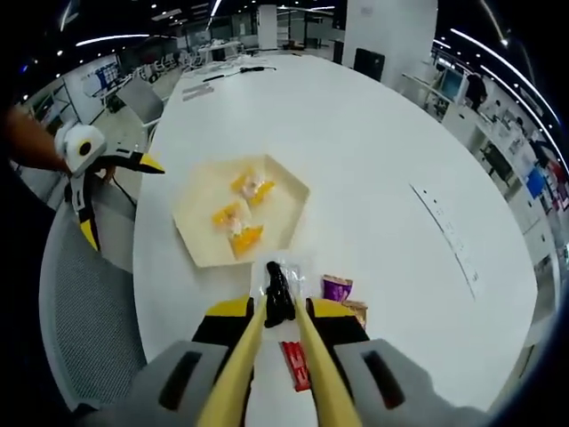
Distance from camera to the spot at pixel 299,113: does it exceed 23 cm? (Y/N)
Y
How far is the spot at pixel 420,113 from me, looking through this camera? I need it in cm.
60.3 cm
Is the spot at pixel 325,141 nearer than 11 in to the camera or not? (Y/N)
N
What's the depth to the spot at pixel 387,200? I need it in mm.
318 mm
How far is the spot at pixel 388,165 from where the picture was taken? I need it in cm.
37.4 cm
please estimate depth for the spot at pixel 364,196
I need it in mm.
323 mm
